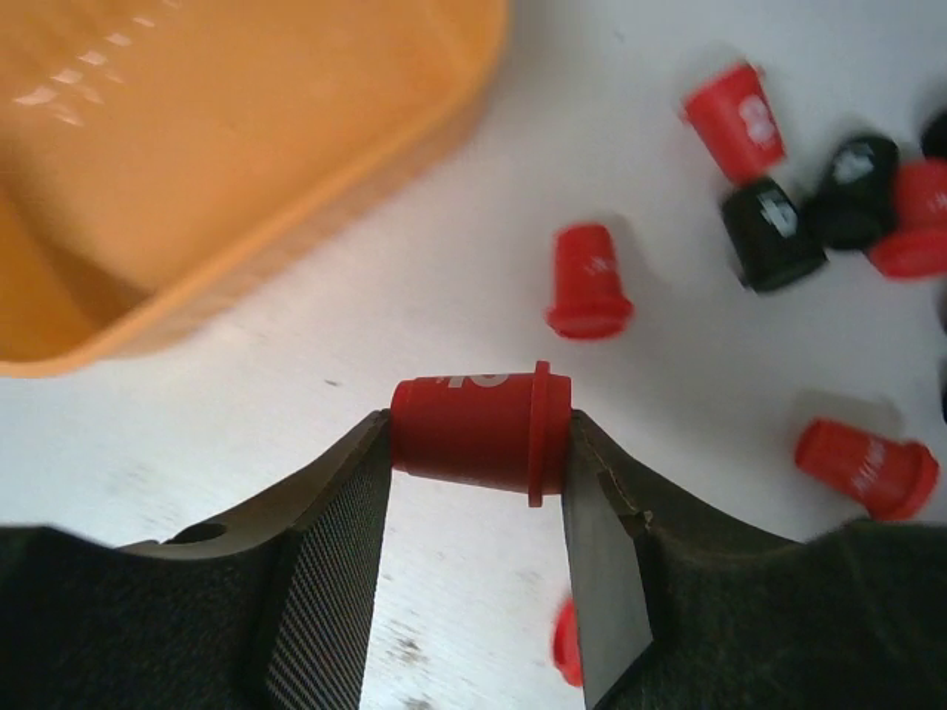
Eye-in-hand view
Roughly how long would you say the black pod at column 777, row 252 is? Use millimetres. It's about 43 millimetres long.
